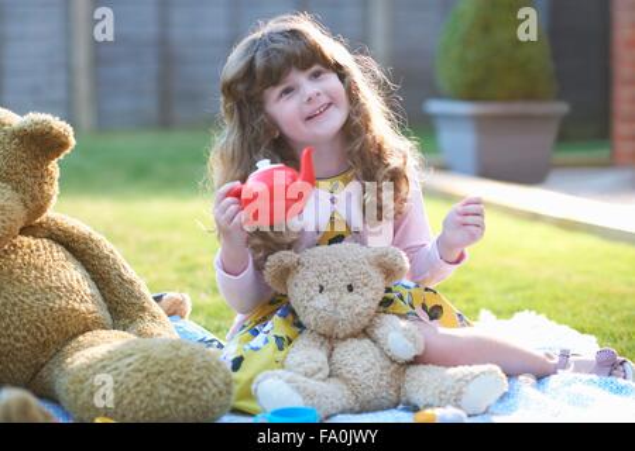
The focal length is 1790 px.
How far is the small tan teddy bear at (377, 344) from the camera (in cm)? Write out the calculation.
Endpoints: (252, 386), (507, 384)
Physical span: about 37.1 cm
Span in pixels = sqrt((507 - 252)^2 + (386 - 384)^2) = 255 px
Depth = focal length * physical span / span in pixels = 1790 * 37.1 / 255 = 260.4 cm
